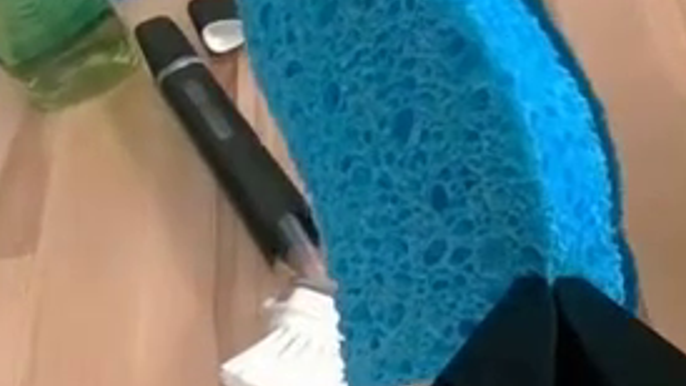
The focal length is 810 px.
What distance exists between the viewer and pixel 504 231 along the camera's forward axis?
10.9 centimetres

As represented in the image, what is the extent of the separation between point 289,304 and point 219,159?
90mm

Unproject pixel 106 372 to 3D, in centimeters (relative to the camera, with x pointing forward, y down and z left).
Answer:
(36.8, 7.6, 9.8)

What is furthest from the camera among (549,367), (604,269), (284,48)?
(284,48)

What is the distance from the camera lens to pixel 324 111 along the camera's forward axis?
14.5cm

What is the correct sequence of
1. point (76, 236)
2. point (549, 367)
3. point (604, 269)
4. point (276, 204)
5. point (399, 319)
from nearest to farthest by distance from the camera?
1. point (549, 367)
2. point (604, 269)
3. point (399, 319)
4. point (276, 204)
5. point (76, 236)

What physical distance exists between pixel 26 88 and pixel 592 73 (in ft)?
0.96

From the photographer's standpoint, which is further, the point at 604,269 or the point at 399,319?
the point at 399,319

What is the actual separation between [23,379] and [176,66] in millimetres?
156

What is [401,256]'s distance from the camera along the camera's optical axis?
13.0 cm

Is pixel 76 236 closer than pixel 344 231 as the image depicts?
No

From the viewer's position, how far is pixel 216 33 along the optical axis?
436mm

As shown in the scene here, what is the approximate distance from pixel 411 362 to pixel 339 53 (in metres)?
0.05

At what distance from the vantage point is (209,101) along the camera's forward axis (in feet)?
1.31

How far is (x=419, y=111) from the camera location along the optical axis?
4.80 inches

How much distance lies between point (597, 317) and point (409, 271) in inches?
1.77

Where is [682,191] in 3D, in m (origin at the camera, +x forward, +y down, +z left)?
(0.358, 0.000, -0.158)

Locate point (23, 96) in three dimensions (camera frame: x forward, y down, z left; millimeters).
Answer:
(463, -52, 166)

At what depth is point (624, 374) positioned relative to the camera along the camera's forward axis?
0.238 feet

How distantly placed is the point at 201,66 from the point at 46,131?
92 millimetres

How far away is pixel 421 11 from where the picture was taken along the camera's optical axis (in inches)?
4.67

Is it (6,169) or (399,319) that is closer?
(399,319)

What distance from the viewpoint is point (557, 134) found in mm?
103
